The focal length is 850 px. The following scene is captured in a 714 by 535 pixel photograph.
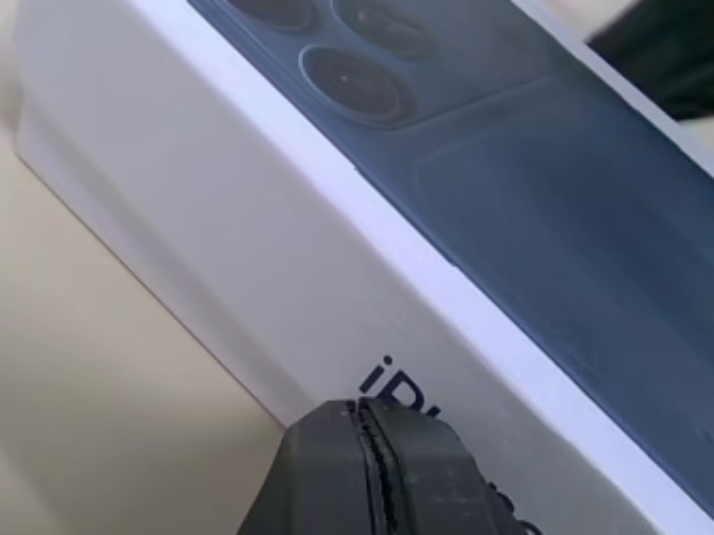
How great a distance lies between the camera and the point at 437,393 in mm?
92

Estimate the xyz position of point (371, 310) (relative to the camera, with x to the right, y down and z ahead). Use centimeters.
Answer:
(0.2, 0.5, 9.4)

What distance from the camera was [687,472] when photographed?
0.299 ft

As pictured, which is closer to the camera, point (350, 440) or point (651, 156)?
point (350, 440)

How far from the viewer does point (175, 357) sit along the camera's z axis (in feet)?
0.376

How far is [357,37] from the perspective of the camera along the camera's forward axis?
0.126 meters

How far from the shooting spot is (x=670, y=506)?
0.280ft

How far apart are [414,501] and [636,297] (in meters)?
0.057

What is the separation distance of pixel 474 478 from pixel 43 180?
83 millimetres

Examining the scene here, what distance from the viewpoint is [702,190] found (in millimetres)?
151

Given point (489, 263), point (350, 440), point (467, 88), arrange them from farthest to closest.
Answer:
1. point (467, 88)
2. point (489, 263)
3. point (350, 440)

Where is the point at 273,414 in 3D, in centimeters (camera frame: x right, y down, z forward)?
(-1.1, 2.0, 11.3)

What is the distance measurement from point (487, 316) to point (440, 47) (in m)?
0.062

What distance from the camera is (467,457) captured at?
76 mm

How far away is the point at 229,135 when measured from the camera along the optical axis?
99mm

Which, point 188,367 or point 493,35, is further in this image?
point 493,35

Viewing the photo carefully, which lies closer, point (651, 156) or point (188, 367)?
point (188, 367)

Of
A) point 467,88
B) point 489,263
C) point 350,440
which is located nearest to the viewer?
point 350,440

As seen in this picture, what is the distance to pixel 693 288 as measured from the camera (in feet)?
0.414

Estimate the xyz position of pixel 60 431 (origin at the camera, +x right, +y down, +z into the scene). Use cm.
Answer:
(-3.6, 2.0, 9.8)

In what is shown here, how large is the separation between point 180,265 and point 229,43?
0.029m

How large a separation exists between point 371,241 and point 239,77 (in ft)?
0.087

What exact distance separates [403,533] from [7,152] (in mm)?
93
